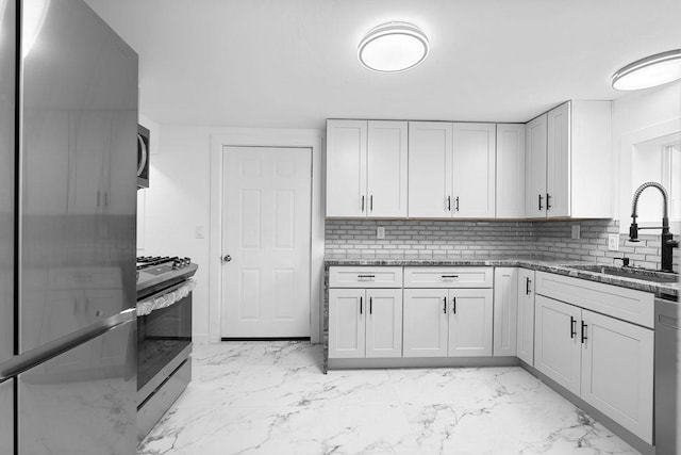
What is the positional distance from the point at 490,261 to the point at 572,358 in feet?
2.97

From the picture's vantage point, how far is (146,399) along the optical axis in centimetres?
180

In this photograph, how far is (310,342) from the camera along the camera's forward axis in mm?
3438

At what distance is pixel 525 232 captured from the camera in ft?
11.5

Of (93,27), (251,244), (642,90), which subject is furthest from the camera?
(251,244)

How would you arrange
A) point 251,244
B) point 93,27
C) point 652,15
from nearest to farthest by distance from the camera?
point 93,27 → point 652,15 → point 251,244

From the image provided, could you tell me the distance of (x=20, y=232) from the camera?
2.50ft

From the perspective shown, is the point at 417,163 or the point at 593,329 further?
the point at 417,163

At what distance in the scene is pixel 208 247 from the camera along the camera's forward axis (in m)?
3.40

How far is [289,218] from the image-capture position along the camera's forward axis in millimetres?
3461

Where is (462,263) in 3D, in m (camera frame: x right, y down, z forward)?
(1.03, 0.31, 2.84)

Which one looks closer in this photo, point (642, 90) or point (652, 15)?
point (652, 15)

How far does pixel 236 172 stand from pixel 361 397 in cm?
239

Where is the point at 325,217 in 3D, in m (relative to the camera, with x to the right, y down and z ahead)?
(-0.16, -0.10, 3.42)

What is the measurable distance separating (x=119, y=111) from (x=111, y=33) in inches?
9.3

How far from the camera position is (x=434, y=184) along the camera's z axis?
124 inches

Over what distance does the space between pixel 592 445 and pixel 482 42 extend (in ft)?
7.46

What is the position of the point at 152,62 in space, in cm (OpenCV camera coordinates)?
(-115, -101, 206)

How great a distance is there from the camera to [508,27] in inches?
66.0

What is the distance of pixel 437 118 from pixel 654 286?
79.4 inches

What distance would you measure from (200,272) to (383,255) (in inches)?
72.9

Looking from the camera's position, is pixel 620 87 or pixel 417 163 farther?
pixel 417 163

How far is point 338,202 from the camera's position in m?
3.09
